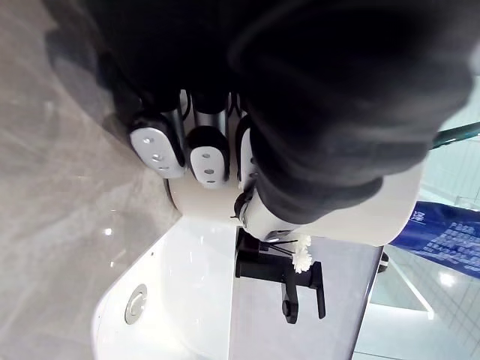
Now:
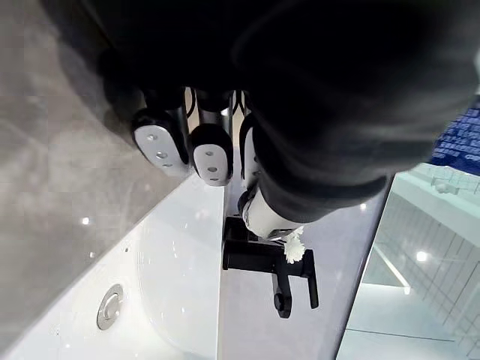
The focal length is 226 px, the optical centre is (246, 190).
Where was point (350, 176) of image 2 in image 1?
on the gripper
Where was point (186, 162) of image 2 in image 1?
on the gripper
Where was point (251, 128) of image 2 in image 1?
on the gripper
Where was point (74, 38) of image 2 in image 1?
on the gripper
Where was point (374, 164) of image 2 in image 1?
on the gripper
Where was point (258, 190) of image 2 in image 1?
on the gripper
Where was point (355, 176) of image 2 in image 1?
on the gripper
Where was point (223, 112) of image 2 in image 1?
on the gripper
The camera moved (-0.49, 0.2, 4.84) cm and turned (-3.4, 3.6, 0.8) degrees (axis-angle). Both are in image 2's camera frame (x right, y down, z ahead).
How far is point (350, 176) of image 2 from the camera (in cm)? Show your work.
In image 1: it moves with the camera, so can't triangulate
Depth ≈ 6.0 cm
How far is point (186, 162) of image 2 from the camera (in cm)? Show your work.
In image 1: it moves with the camera, so can't triangulate
Depth ≈ 11.7 cm
